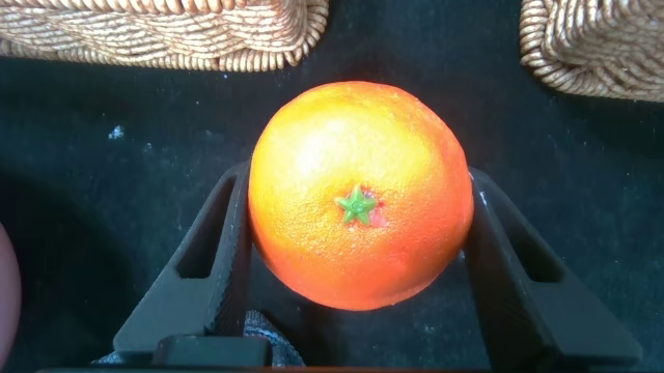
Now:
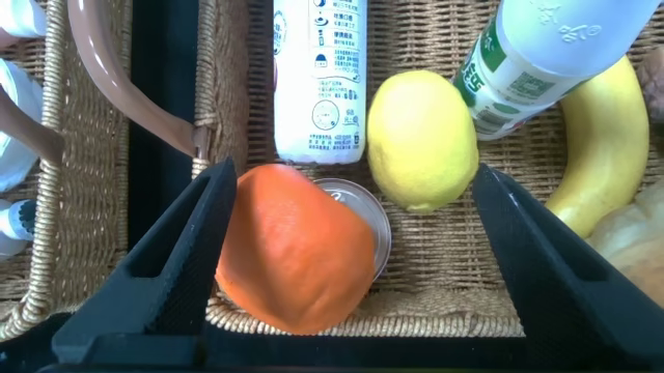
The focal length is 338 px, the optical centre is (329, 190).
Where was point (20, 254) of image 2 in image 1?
out of view
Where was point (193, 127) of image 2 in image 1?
out of view
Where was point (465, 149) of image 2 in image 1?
out of view
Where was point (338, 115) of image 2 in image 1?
out of view
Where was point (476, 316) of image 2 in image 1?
out of view
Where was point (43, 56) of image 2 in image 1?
out of view
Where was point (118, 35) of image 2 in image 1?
out of view
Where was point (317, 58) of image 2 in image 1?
out of view
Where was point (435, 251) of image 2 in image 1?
out of view
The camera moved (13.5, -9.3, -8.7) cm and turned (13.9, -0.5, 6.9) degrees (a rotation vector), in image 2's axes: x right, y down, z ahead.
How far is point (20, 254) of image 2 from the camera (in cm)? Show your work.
Match in image 1: out of view, so can't triangulate
Estimated depth ≈ 23.5 cm
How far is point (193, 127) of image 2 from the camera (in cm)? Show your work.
Match in image 1: out of view, so can't triangulate
Estimated depth ≈ 17.0 cm
